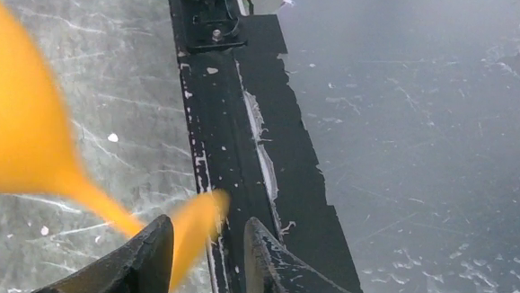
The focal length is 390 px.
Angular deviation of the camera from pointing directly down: 34 deg
